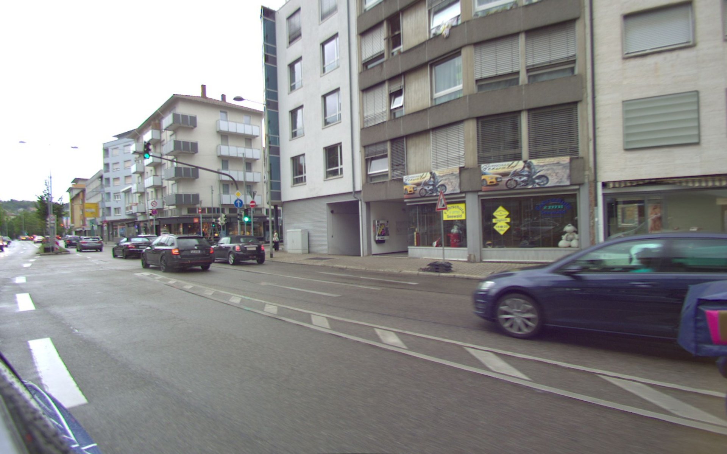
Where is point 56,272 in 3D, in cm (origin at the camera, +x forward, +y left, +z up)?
(1516, 1208, -181)

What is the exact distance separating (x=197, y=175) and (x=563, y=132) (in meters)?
37.7

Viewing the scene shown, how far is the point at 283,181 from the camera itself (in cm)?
2561

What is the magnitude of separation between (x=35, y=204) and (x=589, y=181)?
167ft

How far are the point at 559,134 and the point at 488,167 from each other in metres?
2.80

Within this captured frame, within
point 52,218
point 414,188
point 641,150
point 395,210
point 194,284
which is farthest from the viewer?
point 52,218

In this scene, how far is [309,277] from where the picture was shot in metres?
12.9

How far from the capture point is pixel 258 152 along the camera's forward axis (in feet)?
153

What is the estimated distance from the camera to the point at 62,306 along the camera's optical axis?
305 inches

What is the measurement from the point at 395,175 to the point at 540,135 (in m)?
6.51

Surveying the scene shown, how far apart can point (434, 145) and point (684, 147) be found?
8.37 m

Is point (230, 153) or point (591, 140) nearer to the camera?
point (591, 140)

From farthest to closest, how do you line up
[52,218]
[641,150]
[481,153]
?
[52,218] → [481,153] → [641,150]

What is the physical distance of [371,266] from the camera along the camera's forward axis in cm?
1543

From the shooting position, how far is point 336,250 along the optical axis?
74.9ft

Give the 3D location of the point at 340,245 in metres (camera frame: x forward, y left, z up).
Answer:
(23.10, 1.03, -1.20)

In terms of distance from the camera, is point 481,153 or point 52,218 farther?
point 52,218

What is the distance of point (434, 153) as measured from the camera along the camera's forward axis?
16377 millimetres

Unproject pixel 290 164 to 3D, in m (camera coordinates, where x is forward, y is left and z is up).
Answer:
(25.04, 4.47, 3.93)

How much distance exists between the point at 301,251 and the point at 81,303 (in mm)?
15657

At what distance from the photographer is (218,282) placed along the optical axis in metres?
11.5

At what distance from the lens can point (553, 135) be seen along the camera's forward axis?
1424 centimetres

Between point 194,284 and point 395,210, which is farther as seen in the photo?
point 395,210
